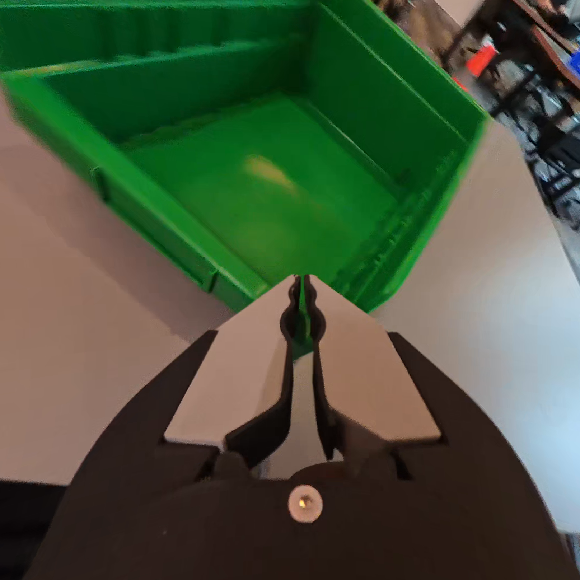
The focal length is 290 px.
### Guess how far the green bin @ (350, 83) is from the lens.
The image puts the green bin @ (350, 83) at a depth of 11.8 inches.

### Estimate the camera's range to the spot at pixel (150, 377).
Along the camera's viewing axis, the spot at pixel (150, 377) is 6.2 inches out.

### How far does the spot at pixel (373, 16) lie from the point of view of this shot?
The range from the camera to the spot at pixel (373, 16) is 10.3 inches.

### How much is the distance from the spot at pixel (60, 11) to the green bin @ (350, 83)?
The green bin @ (350, 83) lies at a distance from the spot at pixel (60, 11) of about 9.5 inches.

### How much is the distance from the spot at pixel (115, 284) to the spot at pixel (201, 318)?
The spot at pixel (201, 318) lies at a distance from the spot at pixel (115, 284) of about 2.0 inches.

### How far into the scene is the spot at pixel (14, 544), counting from the camera?
From where the picture was taken, the spot at pixel (14, 544) is about 4.6 inches away.

### What's the distance from my viewpoint to the spot at pixel (60, 11)?
The distance from the camera to the spot at pixel (60, 11) is 5.8 inches.

### Depth of the spot at pixel (201, 318) from the viewer?
In camera coordinates, the spot at pixel (201, 318) has a depth of 7.3 inches.

